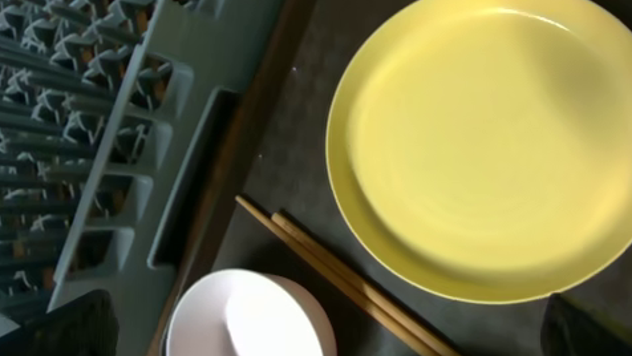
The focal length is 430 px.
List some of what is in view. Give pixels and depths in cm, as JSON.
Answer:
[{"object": "white bowl", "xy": [251, 342], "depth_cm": 32.1}, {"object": "plate", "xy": [502, 134], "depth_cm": 25.6}, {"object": "wooden chopsticks", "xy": [355, 287], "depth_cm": 29.0}]

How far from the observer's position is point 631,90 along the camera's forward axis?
0.223m

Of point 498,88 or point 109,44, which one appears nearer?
point 498,88

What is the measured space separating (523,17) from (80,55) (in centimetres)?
37.5

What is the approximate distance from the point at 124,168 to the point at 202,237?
93 millimetres

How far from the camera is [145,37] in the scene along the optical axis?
9.96 inches

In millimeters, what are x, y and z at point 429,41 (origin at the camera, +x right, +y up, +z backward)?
(74, 88, -276)

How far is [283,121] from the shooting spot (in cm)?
32.3

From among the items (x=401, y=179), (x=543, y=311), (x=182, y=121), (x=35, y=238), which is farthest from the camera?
(x=35, y=238)

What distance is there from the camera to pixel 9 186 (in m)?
0.391

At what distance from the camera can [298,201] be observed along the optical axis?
1.028 ft

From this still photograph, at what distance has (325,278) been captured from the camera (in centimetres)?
29.9

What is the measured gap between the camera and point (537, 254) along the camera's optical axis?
24.3cm

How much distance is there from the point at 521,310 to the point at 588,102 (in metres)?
0.124

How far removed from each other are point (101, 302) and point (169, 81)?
0.213 metres

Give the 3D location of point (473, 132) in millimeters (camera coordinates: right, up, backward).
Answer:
(97, 28, -263)

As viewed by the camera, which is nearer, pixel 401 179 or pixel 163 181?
pixel 401 179

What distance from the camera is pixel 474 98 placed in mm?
264
